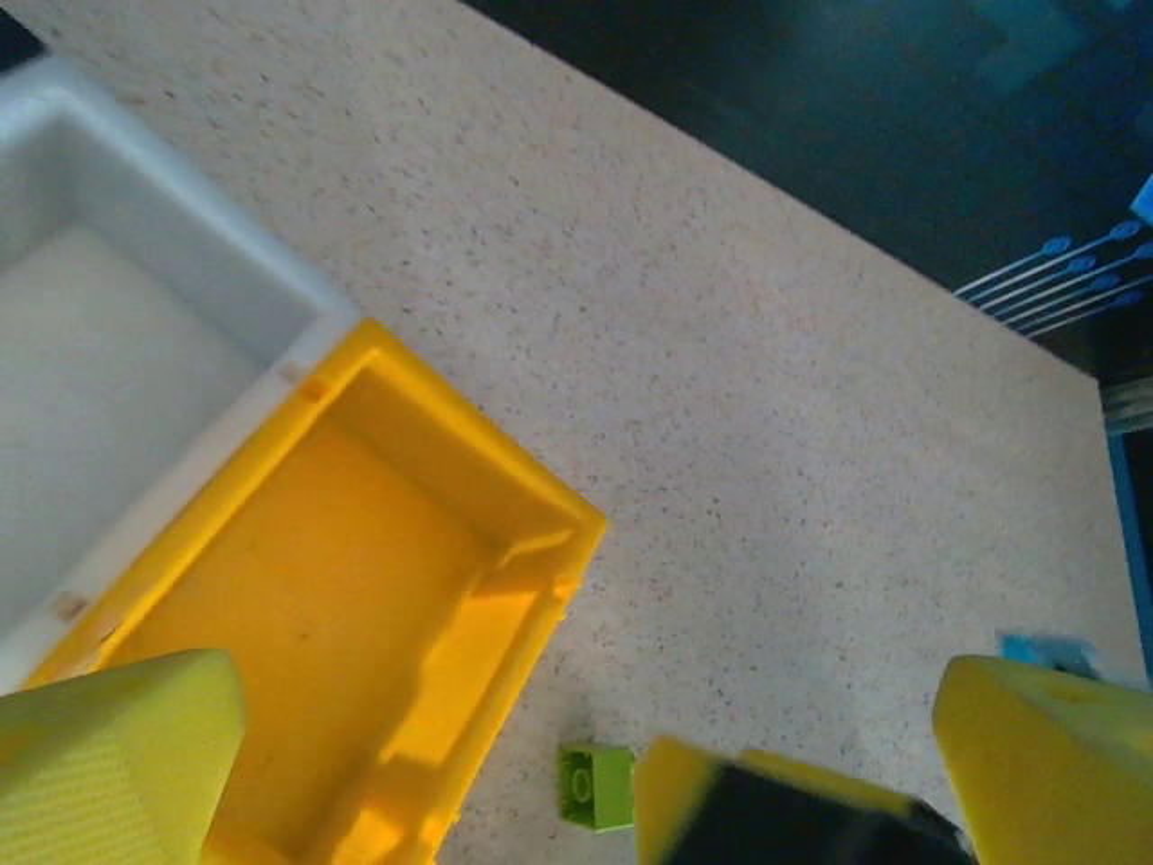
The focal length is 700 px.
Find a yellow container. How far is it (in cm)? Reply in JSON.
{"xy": [382, 559], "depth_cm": 30.1}
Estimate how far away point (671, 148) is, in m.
0.47
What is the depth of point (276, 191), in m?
0.32
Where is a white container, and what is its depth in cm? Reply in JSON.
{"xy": [163, 323], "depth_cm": 28.3}
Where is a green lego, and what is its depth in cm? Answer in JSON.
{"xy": [595, 770], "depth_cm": 29.5}
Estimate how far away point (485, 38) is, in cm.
41.2
